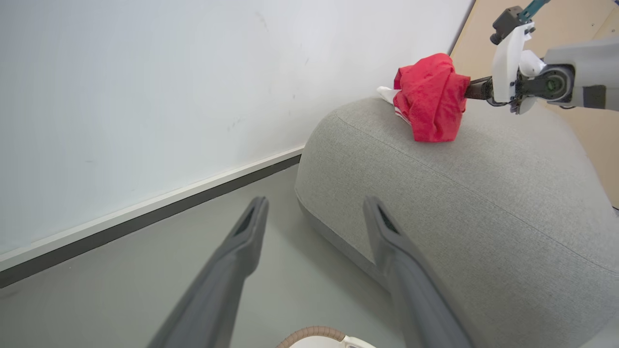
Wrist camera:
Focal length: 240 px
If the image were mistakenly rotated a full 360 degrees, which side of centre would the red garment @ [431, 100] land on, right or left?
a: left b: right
b
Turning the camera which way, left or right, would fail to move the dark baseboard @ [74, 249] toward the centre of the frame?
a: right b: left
a
